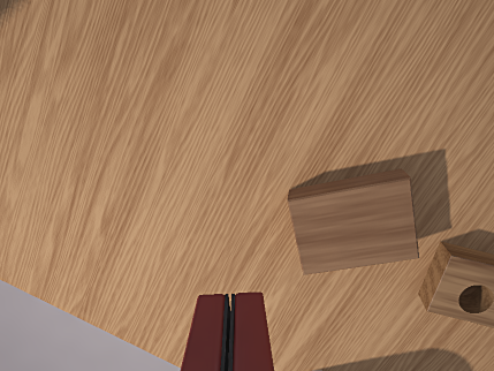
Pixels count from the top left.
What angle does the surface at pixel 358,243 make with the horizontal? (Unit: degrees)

0

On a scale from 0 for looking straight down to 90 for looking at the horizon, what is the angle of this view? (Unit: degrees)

17

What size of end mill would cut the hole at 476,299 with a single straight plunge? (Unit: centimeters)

2.3

